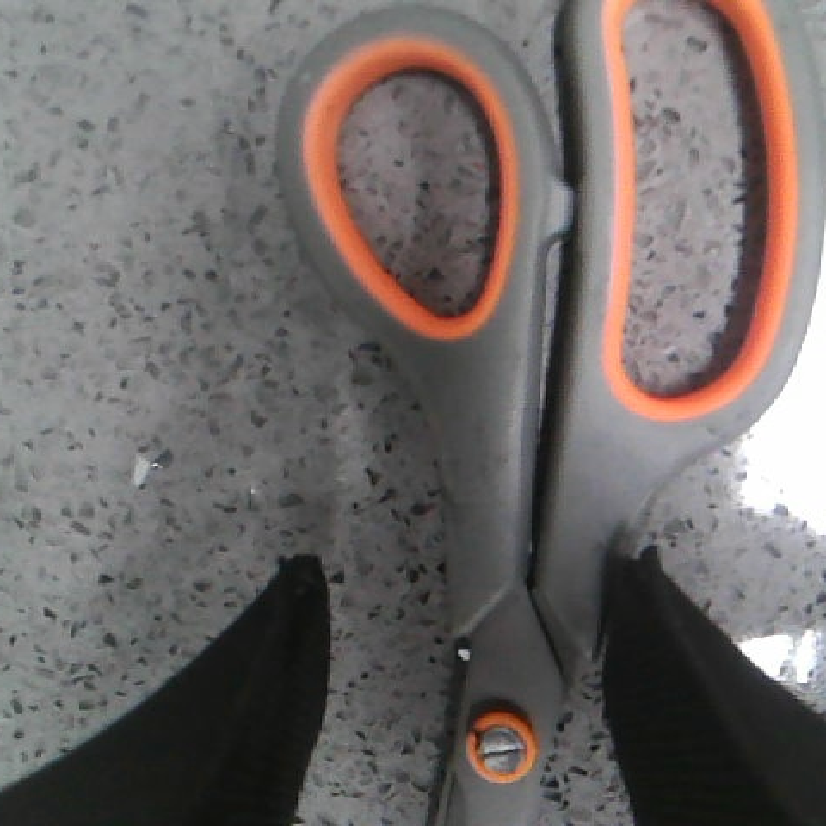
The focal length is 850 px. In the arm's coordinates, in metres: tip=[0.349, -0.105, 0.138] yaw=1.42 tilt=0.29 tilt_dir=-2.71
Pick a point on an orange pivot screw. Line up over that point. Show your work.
Orange pivot screw: at (503, 745)
Going straight down, the gripper lands at: (481, 588)
Gap right in the picture ≈ 0.005 m
Gap up in the picture ≈ -0.024 m
Picture right, in the arm's axes = (cos(yaw), sin(yaw)) = (cos(1.42), sin(1.42)) = (0.150, 0.989)
Picture up, in the arm's axes = (-sin(yaw), cos(yaw)) = (-0.989, 0.150)
Move = gap right × picture right + gap up × picture up = 0.005 × (0.150, 0.989) + (-0.024) × (-0.989, 0.150) = (0.024, 0.001) m
New position = tip + move = (0.349, -0.105) + (0.024, 0.001) = (0.373, -0.104) m
Length of the move = √(0.024² + 0.001²) = 0.024 m
Lined up before the move (within 0.02 m)? 0.024 ≥ 0.02, so no
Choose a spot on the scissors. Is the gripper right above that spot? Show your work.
Scissors: at (493, 413)
Going straight down, the gripper lands at: (481, 588)
Gap right in the picture ≈ 0.001 m
Gap up in the picture ≈ 0.026 m
Picture right, in the arm's axes = (cos(yaw), sin(yaw)) = (cos(1.42), sin(1.42)) = (0.150, 0.989)
Picture up, in the arm's axes = (-sin(yaw), cos(yaw)) = (-0.989, 0.150)
Move = gap right × picture right + gap up × picture up = 0.001 × (0.150, 0.989) + 0.026 × (-0.989, 0.150) = (-0.026, 0.005) m
New position = tip + move = (0.349, -0.105) + (-0.026, 0.005) = (0.323, -0.100) m
Length of the move = √((-0.026)² + 0.005²) = 0.026 m
Lined up (within 0.02 m)? 0.026 ≥ 0.02, so no
